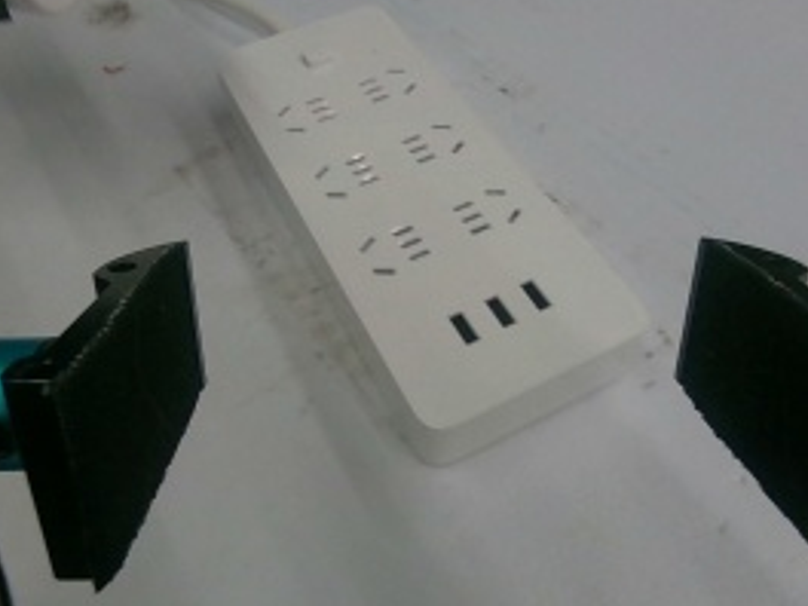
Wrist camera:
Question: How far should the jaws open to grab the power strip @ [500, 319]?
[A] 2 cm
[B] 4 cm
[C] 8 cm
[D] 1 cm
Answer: C

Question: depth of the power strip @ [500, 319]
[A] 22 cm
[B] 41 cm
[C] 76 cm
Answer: A

